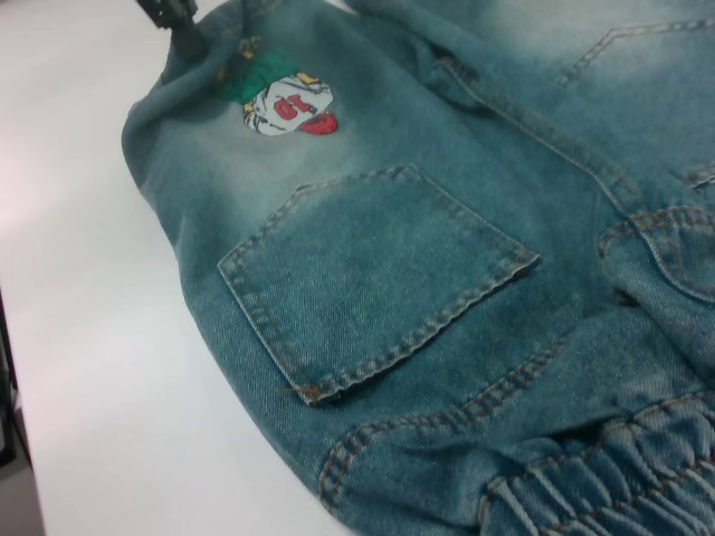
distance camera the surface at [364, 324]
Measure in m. 0.303m.
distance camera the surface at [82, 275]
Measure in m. 0.393m.
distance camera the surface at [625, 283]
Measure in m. 0.279m.
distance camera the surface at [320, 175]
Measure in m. 0.391m.
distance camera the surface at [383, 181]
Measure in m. 0.373m.
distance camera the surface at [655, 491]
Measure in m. 0.223m.
